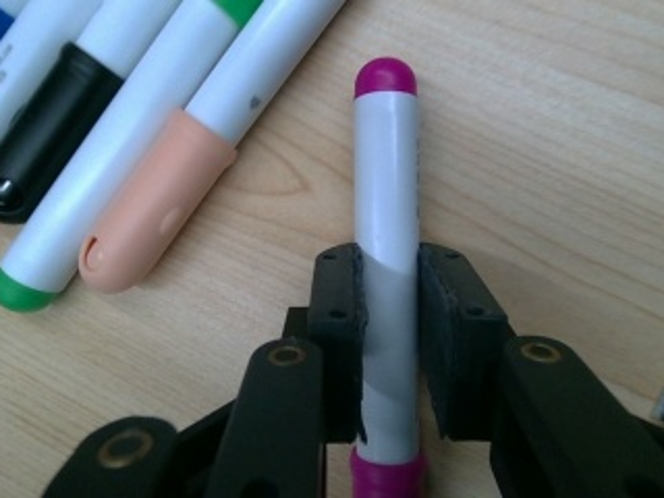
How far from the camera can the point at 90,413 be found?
0.401 feet

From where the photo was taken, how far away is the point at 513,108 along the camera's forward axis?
0.360 feet

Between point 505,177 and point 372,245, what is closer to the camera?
point 372,245

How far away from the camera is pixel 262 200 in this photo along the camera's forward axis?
0.117m

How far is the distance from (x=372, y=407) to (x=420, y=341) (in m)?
0.016

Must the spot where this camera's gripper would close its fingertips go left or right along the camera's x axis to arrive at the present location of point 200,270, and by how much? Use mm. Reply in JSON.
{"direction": "left", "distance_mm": 48}

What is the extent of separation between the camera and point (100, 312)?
122 mm

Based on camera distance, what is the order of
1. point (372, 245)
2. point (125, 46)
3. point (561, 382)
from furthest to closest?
point (125, 46) → point (372, 245) → point (561, 382)

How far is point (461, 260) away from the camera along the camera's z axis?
8.4 cm

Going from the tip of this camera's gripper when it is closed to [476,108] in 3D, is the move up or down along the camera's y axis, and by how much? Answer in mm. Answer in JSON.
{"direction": "up", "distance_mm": 42}

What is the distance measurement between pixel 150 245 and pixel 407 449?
0.238 feet

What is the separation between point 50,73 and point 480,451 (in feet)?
0.458

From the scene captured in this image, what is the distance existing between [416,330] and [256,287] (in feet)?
0.152

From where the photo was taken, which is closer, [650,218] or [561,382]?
[561,382]

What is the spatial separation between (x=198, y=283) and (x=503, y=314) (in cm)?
7.9

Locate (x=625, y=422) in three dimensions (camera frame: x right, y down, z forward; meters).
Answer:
(0.035, 0.021, 0.053)

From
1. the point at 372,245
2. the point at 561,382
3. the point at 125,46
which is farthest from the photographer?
the point at 125,46

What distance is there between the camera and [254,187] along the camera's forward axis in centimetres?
11.8

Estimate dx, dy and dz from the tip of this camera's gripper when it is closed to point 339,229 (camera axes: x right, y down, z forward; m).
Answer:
(-0.011, -0.012, 0.003)

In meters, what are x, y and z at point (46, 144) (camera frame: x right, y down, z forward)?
(-0.068, -0.025, 0.110)

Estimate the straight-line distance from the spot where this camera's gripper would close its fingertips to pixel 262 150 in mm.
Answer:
45

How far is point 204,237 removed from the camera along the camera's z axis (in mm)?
119

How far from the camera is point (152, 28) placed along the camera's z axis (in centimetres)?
10.9

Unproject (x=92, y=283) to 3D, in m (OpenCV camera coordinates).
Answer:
(-0.056, 0.008, 0.108)

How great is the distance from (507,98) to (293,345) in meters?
0.083

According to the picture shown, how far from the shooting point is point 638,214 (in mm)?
106

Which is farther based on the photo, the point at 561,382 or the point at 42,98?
the point at 42,98
